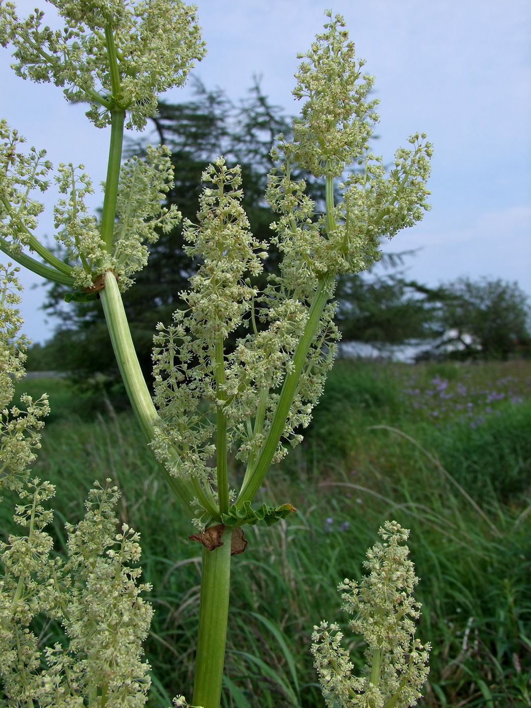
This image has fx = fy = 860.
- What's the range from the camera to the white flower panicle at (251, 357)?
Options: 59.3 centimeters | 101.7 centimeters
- 59.3 centimeters
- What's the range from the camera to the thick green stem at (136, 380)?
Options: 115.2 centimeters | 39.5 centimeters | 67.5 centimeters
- 67.5 centimeters
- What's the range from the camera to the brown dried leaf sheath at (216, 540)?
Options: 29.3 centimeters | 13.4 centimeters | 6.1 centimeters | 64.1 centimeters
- 64.1 centimeters
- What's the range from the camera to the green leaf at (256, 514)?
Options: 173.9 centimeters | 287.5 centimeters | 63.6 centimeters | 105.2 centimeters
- 63.6 centimeters
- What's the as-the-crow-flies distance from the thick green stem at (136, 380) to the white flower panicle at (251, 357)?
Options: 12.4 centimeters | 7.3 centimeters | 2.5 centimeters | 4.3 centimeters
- 12.4 centimeters
